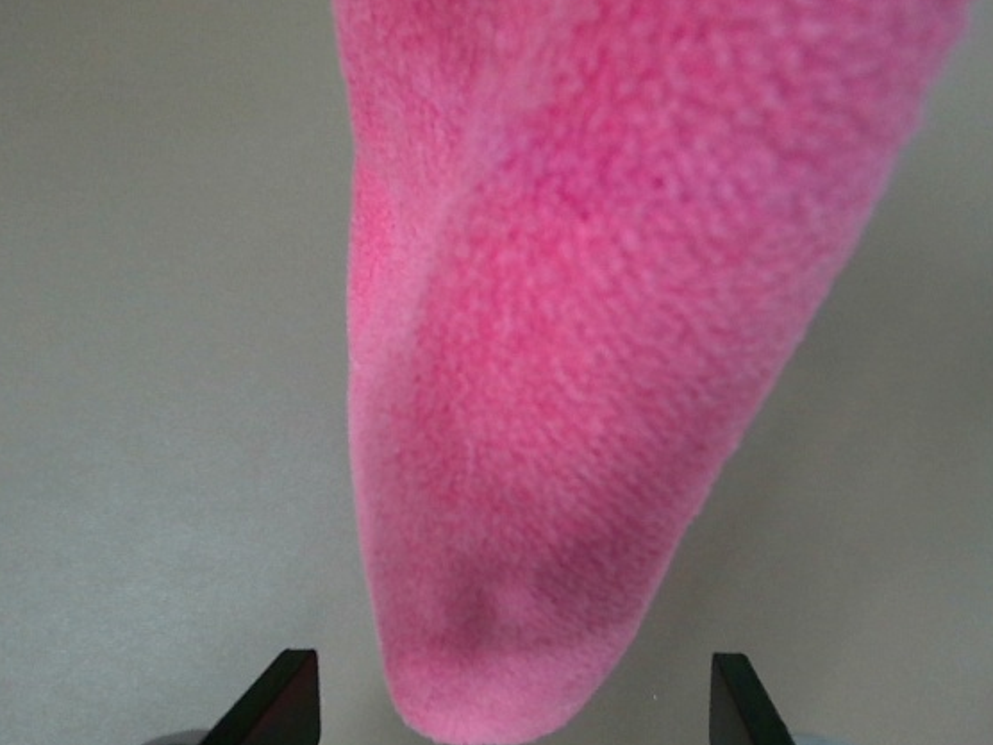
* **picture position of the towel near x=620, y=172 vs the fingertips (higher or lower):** higher
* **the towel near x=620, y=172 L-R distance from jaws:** right 2.1 centimetres
